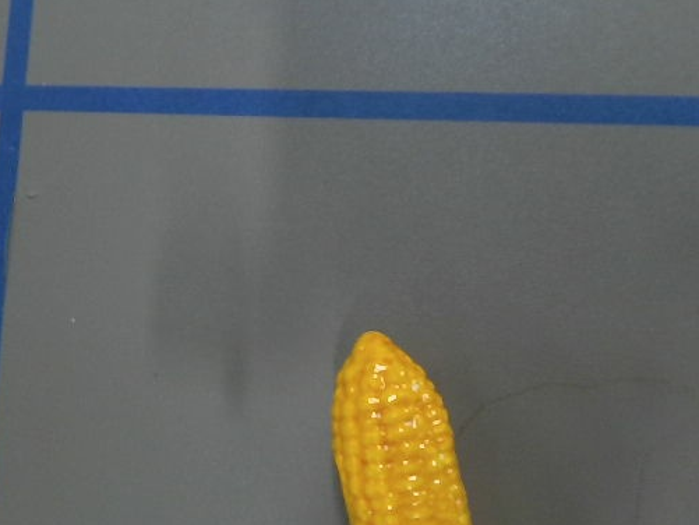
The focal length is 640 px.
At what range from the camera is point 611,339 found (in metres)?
0.220

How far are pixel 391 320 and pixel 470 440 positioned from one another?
48 millimetres

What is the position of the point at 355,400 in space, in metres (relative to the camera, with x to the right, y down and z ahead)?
(0.002, 0.041, 0.197)

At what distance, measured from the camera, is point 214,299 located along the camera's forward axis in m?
0.234

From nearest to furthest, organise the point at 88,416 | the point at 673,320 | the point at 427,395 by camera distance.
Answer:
the point at 427,395, the point at 673,320, the point at 88,416

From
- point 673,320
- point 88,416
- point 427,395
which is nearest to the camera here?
point 427,395

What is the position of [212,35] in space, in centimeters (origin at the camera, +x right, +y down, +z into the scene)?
(-5.1, -8.5, 23.6)

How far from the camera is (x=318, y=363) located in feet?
0.754

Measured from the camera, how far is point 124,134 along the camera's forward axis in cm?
23.9

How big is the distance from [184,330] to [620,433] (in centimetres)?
15.4

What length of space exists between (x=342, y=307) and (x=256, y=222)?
0.145 ft

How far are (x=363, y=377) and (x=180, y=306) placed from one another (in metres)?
0.079

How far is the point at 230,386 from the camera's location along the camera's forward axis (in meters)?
0.233

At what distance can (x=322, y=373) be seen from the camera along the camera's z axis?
230mm

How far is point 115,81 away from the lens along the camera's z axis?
239mm

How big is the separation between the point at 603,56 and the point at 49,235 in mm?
211

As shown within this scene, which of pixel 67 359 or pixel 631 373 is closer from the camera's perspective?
pixel 631 373

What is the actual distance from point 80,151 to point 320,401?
131mm

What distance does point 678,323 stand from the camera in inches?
8.58

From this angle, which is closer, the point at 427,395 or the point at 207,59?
the point at 427,395

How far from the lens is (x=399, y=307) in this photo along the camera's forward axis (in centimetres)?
22.7

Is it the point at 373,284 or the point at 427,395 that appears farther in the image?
the point at 373,284

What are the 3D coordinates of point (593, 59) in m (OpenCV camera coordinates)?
(0.084, -0.070, 0.222)
